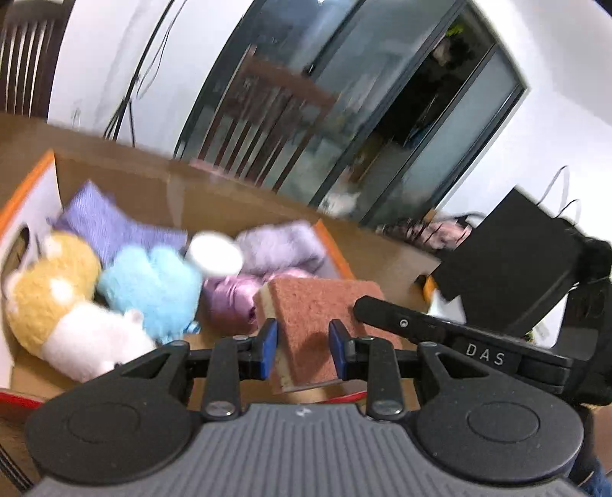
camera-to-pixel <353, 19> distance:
1.361 meters
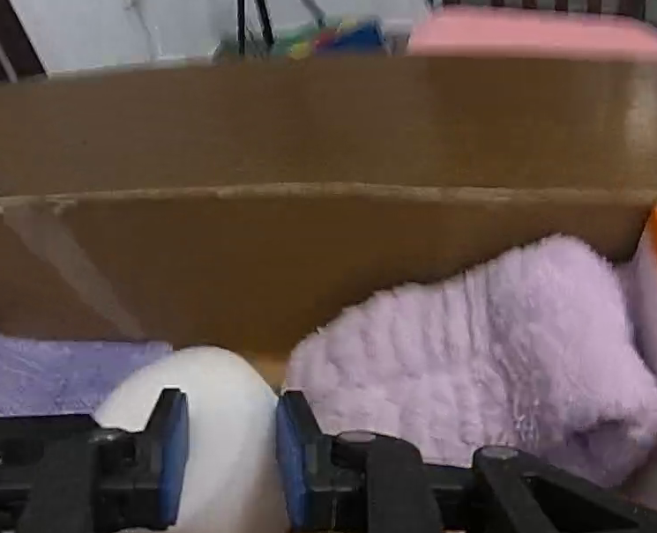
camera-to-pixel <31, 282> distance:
0.212 meters
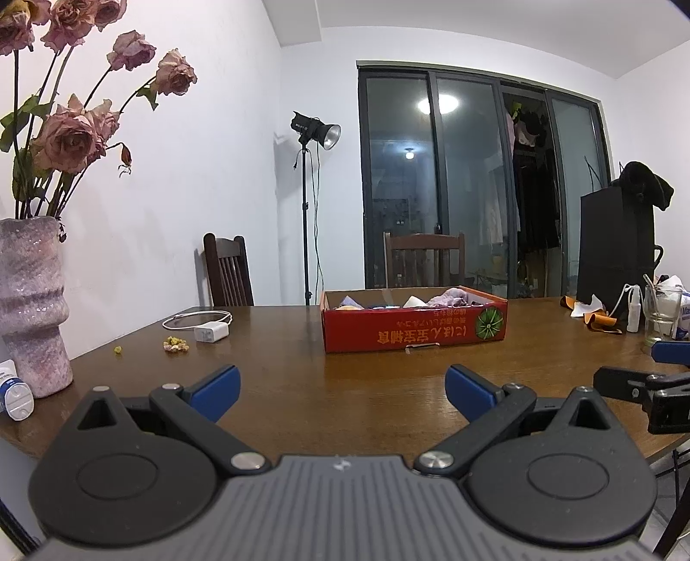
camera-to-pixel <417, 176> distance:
2.311 meters
